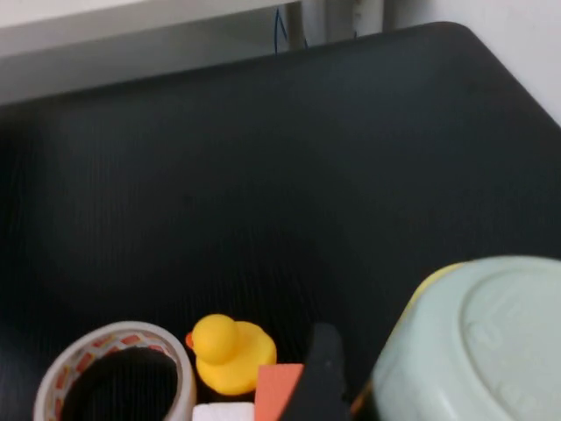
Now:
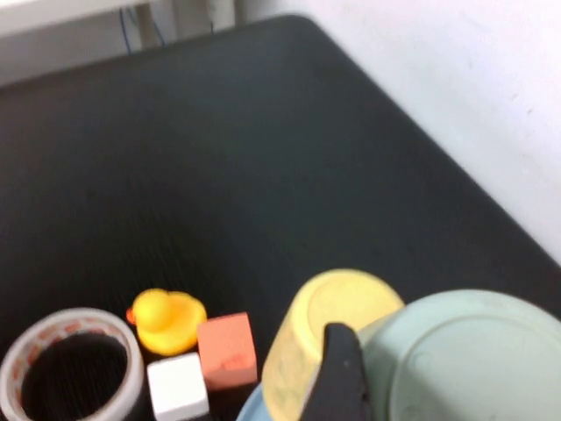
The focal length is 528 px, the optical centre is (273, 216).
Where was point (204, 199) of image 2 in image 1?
[304, 218]
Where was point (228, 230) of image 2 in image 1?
[324, 257]
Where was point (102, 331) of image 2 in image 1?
[161, 350]
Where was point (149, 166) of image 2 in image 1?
[252, 174]
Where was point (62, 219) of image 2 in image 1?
[153, 220]
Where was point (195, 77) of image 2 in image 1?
[322, 84]
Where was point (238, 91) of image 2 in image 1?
[367, 102]
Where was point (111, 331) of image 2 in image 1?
[169, 353]
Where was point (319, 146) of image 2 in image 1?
[454, 171]
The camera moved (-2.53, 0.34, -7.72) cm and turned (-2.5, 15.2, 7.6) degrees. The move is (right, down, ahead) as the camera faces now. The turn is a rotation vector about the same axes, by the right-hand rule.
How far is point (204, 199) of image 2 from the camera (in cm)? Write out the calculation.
Match in image 1: (304, 218)
Lens distortion: small
Without the rotation = (304, 218) rotated by (2.5, -15.2, -7.6) degrees = (161, 200)
Disparity in x = 161 - 204 = -43 px
Pixels from centre = 161 - 273 = -112 px
Depth = (focal length * move right - pixels from centre * move ahead) / disparity = (528 * (-2.53) - (-112) * (-7.72)) / (-43) = (-1335.84 - 864.64) / (-43) = -2200.48 / (-43) = 51.2 cm
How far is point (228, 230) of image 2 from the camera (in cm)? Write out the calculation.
Match in image 1: (324, 257)
Lens distortion: small
Without the rotation = (324, 257) rotated by (2.5, -15.2, -7.6) degrees = (187, 236)
Disparity in x = 187 - 228 = -41 px
Pixels from centre = 187 - 273 = -86 px
Depth = (focal length * move right - pixels from centre * move ahead) / disparity = (528 * (-2.53) - (-86) * (-7.72)) / (-41) = (-1335.84 - 663.92) / (-41) = -1999.76 / (-41) = 48.8 cm
